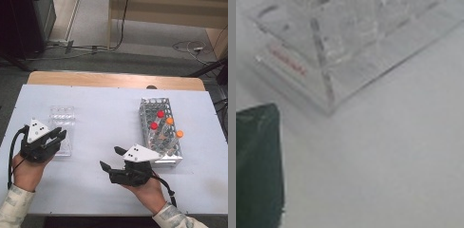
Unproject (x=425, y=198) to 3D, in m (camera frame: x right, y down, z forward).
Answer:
(0.035, 0.039, 0.218)

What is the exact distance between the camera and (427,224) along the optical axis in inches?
8.17

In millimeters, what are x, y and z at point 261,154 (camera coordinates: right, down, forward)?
(-16, 8, 89)

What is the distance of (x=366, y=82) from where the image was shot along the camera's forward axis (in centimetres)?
27.5

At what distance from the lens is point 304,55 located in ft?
0.830

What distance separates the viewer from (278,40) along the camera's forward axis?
274 mm

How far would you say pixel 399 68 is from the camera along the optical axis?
0.285 metres

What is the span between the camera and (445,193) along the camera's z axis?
0.218 metres

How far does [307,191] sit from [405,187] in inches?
1.87

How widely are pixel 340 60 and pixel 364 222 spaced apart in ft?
0.283

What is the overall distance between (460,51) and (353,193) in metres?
0.120

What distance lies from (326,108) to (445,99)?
65 mm

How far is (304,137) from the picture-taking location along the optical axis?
0.256m

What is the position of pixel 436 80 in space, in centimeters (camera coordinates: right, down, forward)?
(5.0, -1.9, 27.5)

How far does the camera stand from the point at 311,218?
0.717 ft

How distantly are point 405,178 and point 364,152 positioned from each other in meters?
0.027

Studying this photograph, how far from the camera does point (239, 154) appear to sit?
0.269ft
